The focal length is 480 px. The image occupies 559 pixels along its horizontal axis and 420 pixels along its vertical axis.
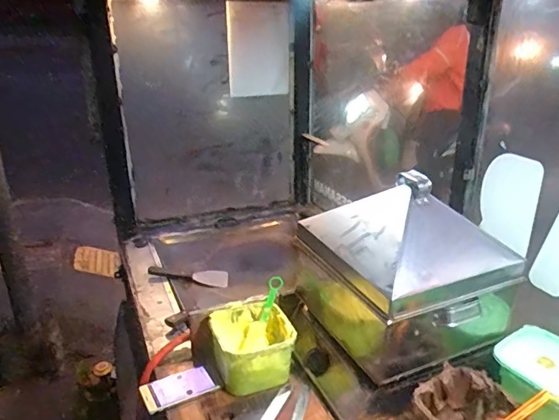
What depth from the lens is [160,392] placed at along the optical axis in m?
0.904

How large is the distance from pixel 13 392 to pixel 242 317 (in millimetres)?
1869

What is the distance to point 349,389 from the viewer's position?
3.057 feet

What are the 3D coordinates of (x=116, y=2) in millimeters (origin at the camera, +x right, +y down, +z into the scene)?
(-502, -637, 1477)

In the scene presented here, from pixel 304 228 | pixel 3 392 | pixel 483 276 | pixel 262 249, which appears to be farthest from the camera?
pixel 3 392

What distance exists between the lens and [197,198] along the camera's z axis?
190.6 centimetres

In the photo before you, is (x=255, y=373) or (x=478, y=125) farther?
(x=478, y=125)

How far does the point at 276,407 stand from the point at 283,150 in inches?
46.46

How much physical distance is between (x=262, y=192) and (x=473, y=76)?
1048 mm

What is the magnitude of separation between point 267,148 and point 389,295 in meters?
1.240

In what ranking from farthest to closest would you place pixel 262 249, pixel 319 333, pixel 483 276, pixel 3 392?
pixel 3 392 → pixel 262 249 → pixel 319 333 → pixel 483 276

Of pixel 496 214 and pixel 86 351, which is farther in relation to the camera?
pixel 86 351

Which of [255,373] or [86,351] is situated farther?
[86,351]

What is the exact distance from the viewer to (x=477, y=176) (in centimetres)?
107.4

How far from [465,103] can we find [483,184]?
0.631ft

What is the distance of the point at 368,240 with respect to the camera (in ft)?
2.722

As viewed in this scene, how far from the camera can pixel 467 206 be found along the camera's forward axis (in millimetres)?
1108

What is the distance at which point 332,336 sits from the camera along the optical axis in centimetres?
104.9

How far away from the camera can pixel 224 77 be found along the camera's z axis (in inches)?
68.63

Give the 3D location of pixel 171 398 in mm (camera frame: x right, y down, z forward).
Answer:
(-203, 354, 903)

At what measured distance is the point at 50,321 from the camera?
2.354 metres

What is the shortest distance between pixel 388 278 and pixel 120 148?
3.263 ft

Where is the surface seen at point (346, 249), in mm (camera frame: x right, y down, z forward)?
(117, 69, 840)
